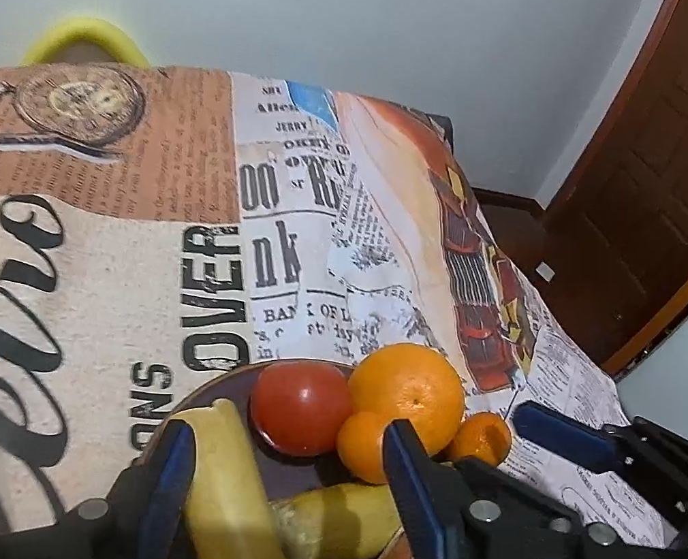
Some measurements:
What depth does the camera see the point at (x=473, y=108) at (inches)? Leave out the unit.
59.1

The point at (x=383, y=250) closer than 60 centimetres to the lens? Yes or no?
yes

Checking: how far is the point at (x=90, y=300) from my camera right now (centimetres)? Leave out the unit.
21.5

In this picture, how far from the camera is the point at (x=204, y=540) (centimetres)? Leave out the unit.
12.3

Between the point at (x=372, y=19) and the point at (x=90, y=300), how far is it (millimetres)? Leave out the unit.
1217

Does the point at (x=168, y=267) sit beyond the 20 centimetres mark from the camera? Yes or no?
yes

